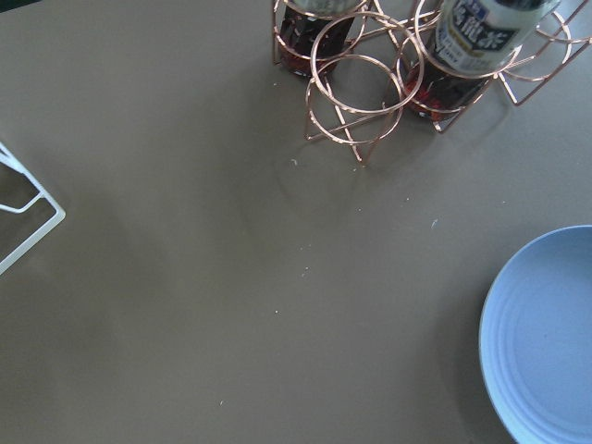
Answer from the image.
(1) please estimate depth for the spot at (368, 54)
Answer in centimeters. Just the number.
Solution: 45.8
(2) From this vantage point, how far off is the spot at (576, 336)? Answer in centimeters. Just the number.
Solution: 40.6
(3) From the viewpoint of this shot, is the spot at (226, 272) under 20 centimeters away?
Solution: no
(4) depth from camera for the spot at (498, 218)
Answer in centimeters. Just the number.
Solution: 42.9
